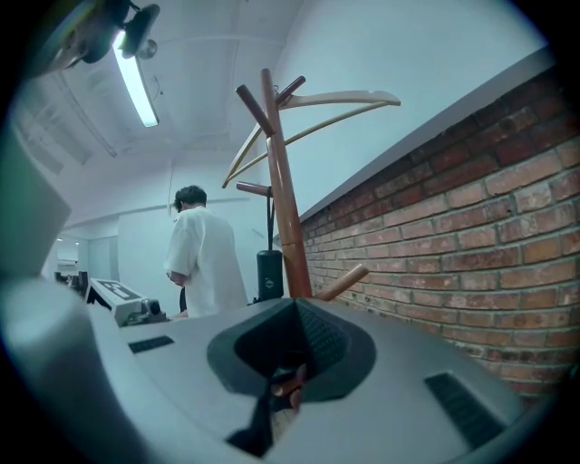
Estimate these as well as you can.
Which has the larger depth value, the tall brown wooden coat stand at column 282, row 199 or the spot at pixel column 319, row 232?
spot at pixel column 319, row 232
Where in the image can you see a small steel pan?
can't see any small steel pan
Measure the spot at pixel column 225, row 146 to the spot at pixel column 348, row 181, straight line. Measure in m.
2.49
